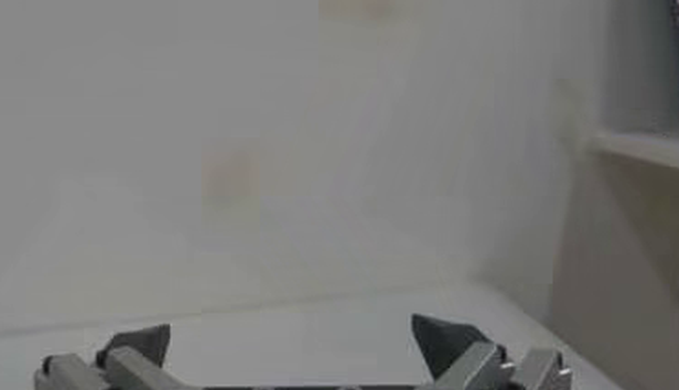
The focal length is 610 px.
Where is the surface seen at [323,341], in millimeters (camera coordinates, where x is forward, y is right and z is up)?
(570, -17, -137)

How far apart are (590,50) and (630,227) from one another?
0.217 metres

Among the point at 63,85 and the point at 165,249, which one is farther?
the point at 165,249

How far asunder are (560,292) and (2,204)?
62.9 centimetres

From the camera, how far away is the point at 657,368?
31.64 inches

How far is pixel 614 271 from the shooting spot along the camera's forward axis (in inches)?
29.91

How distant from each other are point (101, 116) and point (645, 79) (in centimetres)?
58.9

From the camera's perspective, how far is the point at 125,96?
1.862 feet

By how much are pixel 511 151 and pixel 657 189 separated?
0.627 ft

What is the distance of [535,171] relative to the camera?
703 mm

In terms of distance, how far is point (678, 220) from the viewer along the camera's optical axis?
76.6cm

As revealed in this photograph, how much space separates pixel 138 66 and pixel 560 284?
0.539 metres

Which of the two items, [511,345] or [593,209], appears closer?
[511,345]

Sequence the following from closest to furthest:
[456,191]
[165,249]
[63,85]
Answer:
[63,85] → [165,249] → [456,191]

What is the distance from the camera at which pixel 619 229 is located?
0.749m

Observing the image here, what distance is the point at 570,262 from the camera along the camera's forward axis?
2.434ft

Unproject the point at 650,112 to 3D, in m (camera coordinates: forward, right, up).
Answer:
(0.724, 0.347, 0.093)

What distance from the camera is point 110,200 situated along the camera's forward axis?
586mm

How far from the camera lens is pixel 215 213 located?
61.7 centimetres

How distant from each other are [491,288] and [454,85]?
22.3 cm

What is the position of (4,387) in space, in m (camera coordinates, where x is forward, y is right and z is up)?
(0.496, -0.294, -0.169)

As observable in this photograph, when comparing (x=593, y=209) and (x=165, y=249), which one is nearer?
(x=165, y=249)

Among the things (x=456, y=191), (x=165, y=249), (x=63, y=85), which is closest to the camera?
(x=63, y=85)
